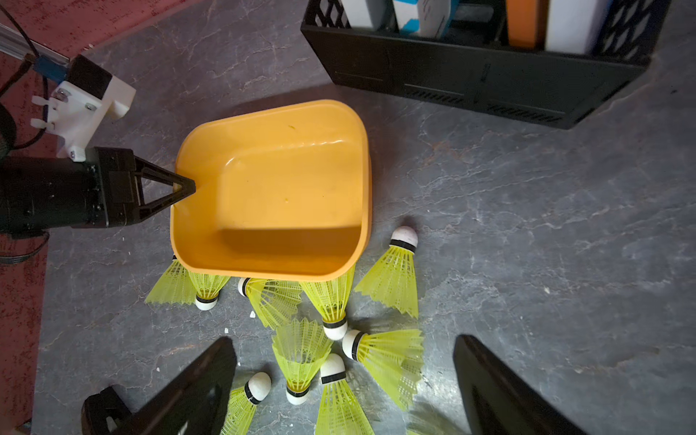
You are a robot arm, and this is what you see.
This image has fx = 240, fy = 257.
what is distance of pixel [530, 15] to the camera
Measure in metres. 0.159 m
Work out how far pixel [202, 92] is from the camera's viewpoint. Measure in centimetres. 39.1 cm
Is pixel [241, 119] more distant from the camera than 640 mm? no
